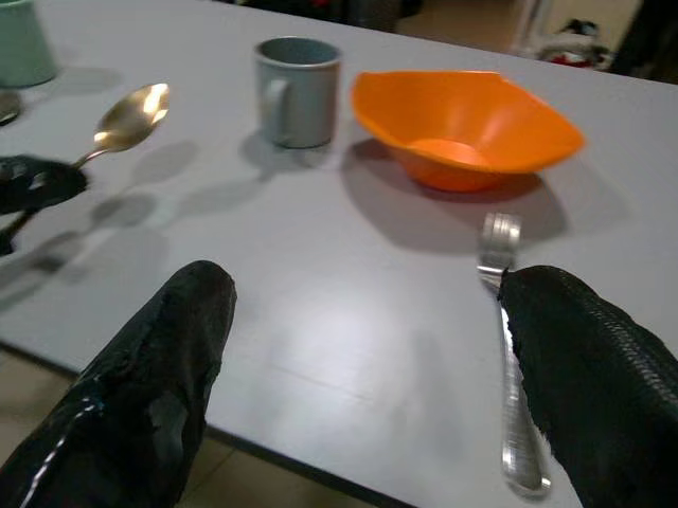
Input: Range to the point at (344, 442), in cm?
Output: It's about 21.4cm away.
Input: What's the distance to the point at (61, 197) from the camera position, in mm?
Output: About 271mm.
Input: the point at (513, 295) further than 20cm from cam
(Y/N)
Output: N.
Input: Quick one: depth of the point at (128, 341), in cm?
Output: 6.5cm or so.
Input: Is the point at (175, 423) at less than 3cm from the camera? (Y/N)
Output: N.
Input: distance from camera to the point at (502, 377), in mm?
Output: 246mm from the camera.
